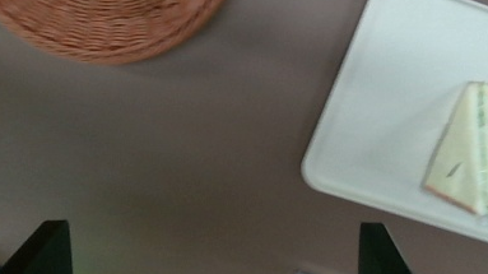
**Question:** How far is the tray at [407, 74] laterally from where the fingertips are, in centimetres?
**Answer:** Just about 18.3 centimetres to the right.

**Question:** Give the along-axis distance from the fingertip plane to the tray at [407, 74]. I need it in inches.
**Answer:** Approximately 15.3 inches.

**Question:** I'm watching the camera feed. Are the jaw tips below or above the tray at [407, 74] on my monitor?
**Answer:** In the shot, the jaw tips are below the tray at [407, 74].

